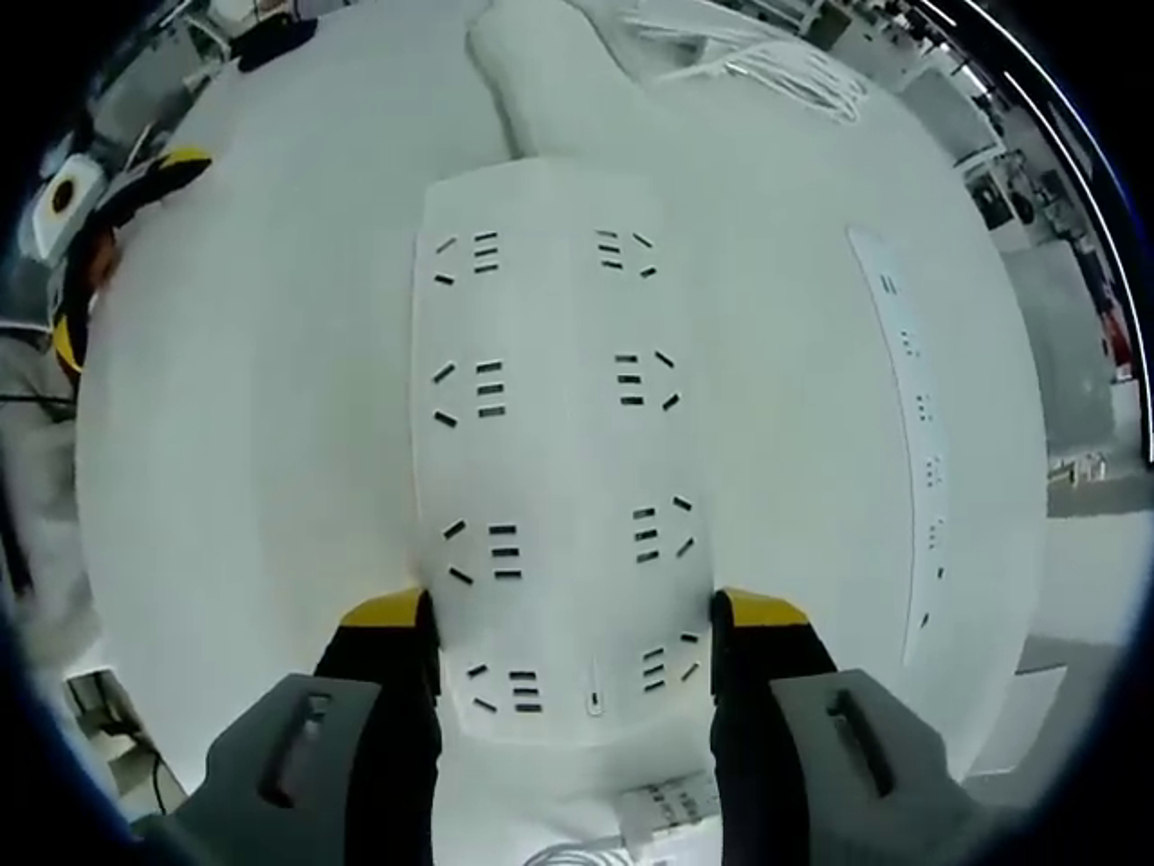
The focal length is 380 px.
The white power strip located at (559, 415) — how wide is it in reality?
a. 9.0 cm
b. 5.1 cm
a
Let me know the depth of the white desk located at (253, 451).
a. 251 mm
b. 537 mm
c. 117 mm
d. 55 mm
c
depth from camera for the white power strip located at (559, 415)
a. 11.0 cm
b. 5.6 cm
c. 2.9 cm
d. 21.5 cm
a
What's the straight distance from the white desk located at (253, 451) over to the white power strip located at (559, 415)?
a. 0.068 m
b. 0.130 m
b
